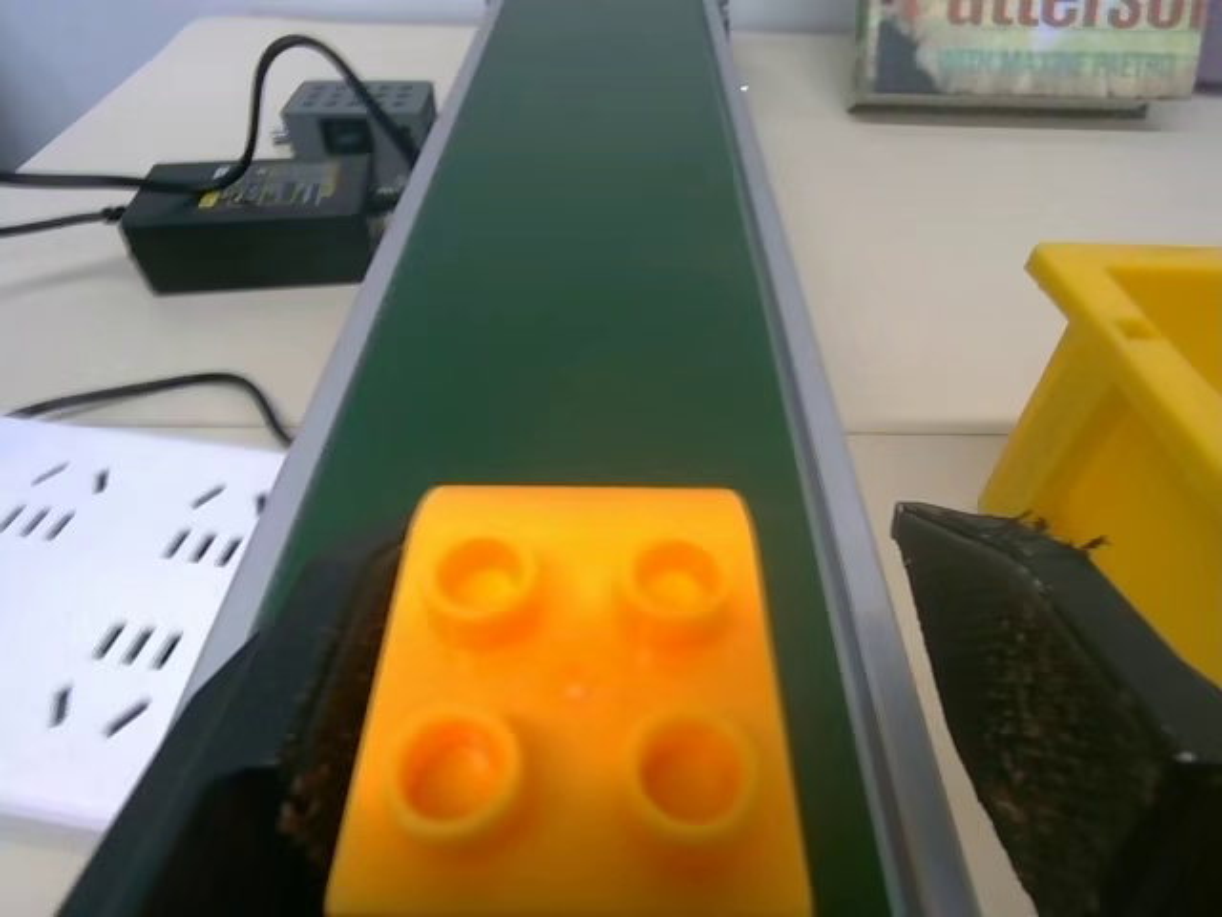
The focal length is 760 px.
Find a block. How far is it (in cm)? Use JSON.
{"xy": [575, 709], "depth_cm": 6.5}
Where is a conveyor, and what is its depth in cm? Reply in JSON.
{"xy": [575, 287], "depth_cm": 16.5}
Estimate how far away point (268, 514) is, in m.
0.121
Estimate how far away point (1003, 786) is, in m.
0.076
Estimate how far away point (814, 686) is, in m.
0.099
